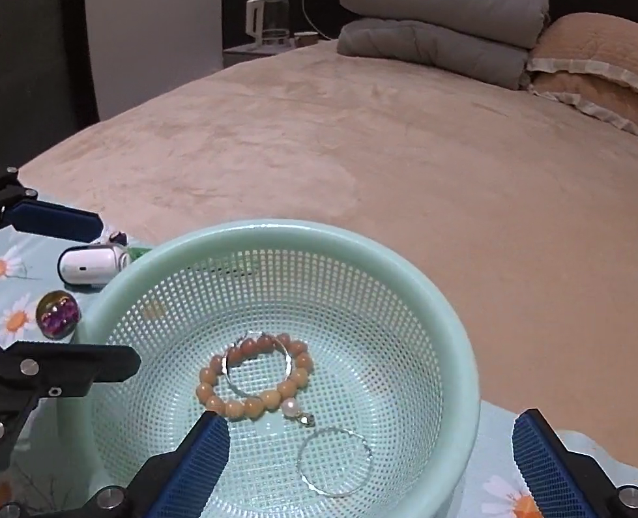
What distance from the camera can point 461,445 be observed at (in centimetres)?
14.6

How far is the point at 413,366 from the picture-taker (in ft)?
0.732

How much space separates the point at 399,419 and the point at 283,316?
10.8 centimetres

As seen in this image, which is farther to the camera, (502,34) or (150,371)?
(502,34)

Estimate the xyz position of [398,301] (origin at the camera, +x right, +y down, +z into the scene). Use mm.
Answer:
(46, 24, 230)

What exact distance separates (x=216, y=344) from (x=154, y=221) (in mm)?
199

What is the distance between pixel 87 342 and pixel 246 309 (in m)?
0.118

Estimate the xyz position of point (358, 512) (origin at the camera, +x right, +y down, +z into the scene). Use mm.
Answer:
(18, 137, 186)

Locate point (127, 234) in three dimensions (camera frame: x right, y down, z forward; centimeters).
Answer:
(-20.3, -3.1, 39.1)

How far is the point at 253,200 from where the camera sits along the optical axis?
1.404 feet

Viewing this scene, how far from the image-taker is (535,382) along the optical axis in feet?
0.809

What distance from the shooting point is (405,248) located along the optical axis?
364mm

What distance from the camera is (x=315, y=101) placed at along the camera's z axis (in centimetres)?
72.9

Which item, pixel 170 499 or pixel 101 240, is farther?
pixel 101 240

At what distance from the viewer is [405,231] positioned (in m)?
0.385

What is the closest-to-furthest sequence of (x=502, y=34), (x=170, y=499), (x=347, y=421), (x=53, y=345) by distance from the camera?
(x=170, y=499)
(x=53, y=345)
(x=347, y=421)
(x=502, y=34)

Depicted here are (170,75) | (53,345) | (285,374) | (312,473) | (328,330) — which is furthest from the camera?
(170,75)

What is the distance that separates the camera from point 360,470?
0.208 metres

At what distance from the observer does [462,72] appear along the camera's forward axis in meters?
1.049

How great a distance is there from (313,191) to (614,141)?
781 mm

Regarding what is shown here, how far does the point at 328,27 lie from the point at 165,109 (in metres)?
1.202

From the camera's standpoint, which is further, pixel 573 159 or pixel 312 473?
pixel 573 159

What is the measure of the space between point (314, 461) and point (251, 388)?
0.063m
